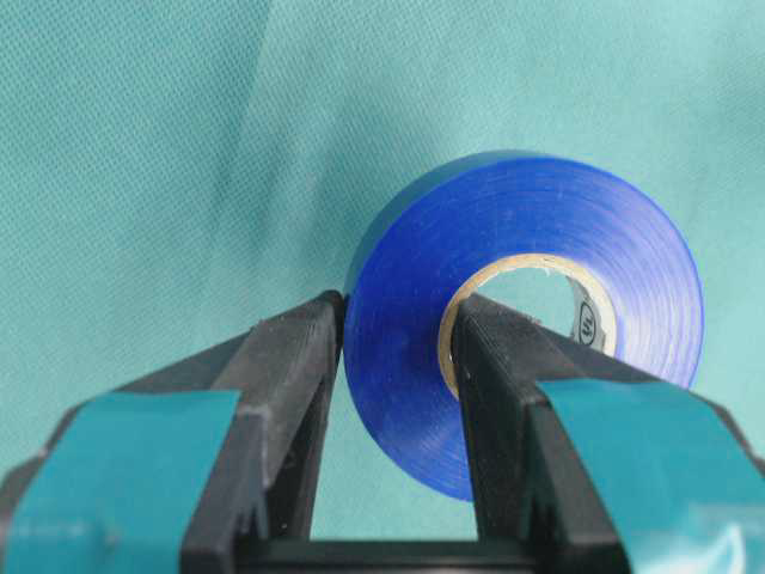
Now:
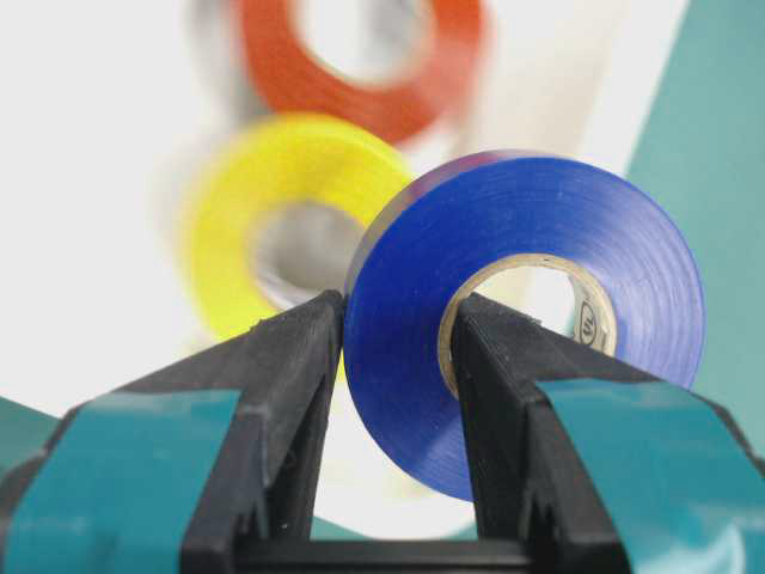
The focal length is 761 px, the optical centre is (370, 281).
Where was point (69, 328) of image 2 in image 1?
out of view
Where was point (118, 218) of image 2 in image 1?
out of view
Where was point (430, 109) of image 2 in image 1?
out of view
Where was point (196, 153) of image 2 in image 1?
out of view
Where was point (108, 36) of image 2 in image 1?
out of view
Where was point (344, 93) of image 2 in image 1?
out of view
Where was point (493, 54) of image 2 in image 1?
out of view
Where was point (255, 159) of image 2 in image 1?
out of view
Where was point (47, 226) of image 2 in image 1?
out of view
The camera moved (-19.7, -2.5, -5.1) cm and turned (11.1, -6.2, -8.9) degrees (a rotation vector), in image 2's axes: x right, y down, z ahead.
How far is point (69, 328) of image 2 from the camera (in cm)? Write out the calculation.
Same point in image 1: out of view, so can't triangulate
Depth by eye ~ 23.5 cm
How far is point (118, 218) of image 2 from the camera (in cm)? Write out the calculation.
Same point in image 1: out of view, so can't triangulate
Depth by eye ~ 23.5 cm
